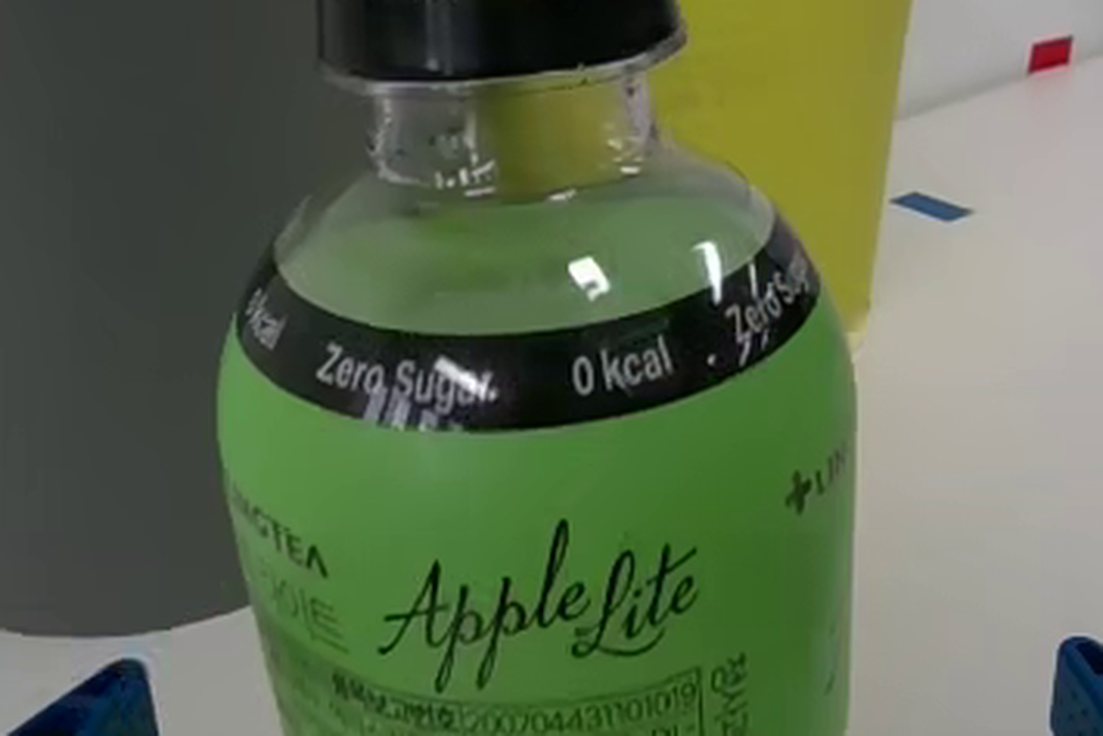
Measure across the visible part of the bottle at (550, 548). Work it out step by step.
Real span ≈ 5.7 cm
Endpoints: (237, 548), (849, 548)
Span in pixels = 849 - 237 = 612 px
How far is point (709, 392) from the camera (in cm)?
9.9
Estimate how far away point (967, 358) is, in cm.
44.4
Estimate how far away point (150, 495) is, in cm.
31.1
